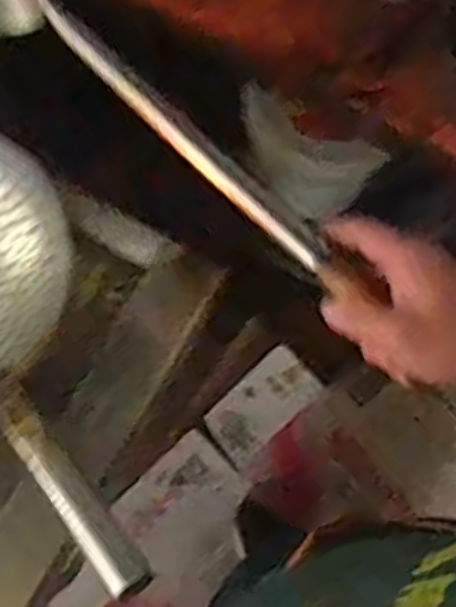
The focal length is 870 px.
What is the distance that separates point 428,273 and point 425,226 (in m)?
0.80

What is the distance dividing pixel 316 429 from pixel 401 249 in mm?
1033

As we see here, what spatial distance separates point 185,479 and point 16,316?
794 mm

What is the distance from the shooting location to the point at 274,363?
5.249 feet

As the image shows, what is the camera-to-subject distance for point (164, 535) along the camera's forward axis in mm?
1515

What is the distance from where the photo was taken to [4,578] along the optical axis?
81.2cm

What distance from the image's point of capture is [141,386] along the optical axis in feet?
4.06

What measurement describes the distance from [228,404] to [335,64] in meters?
0.74

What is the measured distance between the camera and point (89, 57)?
65.3 cm

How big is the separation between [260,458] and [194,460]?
0.398 ft

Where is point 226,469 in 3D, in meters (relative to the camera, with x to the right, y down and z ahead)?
(-0.003, 0.303, 1.573)

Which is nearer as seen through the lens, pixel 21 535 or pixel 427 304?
pixel 427 304

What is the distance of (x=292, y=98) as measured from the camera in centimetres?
107.5

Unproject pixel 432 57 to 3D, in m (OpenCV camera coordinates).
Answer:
(0.210, -0.254, 0.952)

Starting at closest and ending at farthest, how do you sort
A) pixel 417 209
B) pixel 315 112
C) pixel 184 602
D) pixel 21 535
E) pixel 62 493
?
1. pixel 62 493
2. pixel 21 535
3. pixel 315 112
4. pixel 417 209
5. pixel 184 602

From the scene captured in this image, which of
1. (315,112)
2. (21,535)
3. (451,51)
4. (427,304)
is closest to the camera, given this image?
(427,304)

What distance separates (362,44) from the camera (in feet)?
3.24

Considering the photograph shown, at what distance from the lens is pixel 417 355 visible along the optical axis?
57.2cm

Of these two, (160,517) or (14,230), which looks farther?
(160,517)

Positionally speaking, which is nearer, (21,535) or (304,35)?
(21,535)

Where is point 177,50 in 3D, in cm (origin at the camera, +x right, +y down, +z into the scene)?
(-7.5, -36.2, 128.2)

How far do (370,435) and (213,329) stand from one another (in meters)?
0.34

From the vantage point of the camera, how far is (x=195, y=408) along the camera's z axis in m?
1.58
